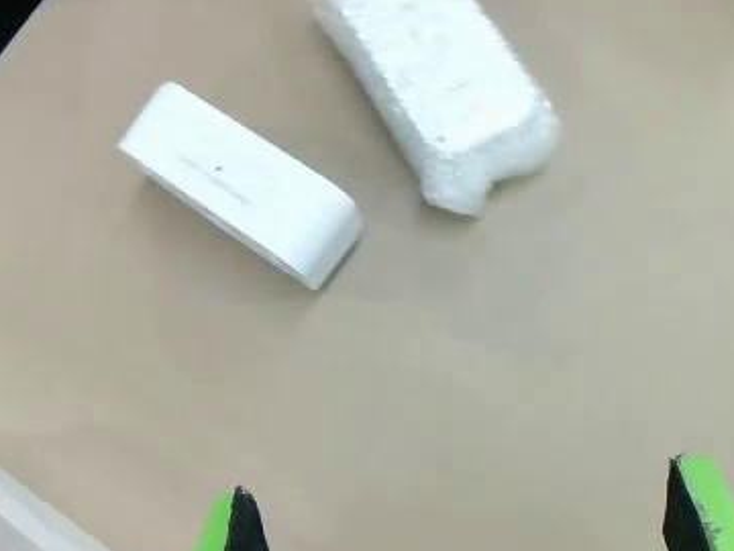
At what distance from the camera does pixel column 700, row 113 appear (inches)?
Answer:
Maybe 17 in.
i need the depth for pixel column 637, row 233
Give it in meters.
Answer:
Roughly 0.43 m.
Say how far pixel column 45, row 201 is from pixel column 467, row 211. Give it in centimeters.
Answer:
approx 28 cm
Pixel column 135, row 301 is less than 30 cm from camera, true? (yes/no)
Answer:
No.
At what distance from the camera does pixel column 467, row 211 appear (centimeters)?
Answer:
41 cm or so.
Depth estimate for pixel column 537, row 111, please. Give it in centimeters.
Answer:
40 cm from the camera.
